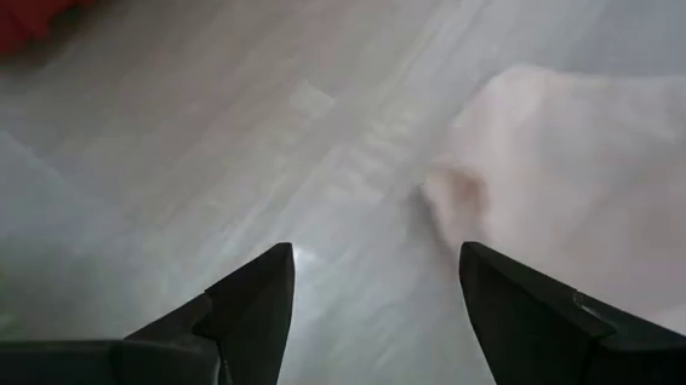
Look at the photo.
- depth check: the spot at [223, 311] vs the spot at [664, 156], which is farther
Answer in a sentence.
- As for the spot at [223, 311] and the spot at [664, 156], the farther away is the spot at [664, 156].
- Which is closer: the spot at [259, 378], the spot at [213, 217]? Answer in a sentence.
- Comparing how far the spot at [259, 378] and the spot at [213, 217] are from the camera, the nearer is the spot at [259, 378].
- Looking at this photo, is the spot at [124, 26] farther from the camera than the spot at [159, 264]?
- yes
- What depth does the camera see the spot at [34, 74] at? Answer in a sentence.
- The spot at [34, 74] sits 8.5 inches from the camera.
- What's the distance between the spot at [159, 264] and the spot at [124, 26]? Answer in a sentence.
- The Euclidean distance from the spot at [159, 264] to the spot at [124, 26] measures 5.8 inches.
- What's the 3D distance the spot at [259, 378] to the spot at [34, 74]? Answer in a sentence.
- The distance of the spot at [259, 378] from the spot at [34, 74] is about 9.1 inches.
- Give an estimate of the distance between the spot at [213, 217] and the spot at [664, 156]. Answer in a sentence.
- Taking depth into account, the spot at [213, 217] and the spot at [664, 156] are 9.9 inches apart.
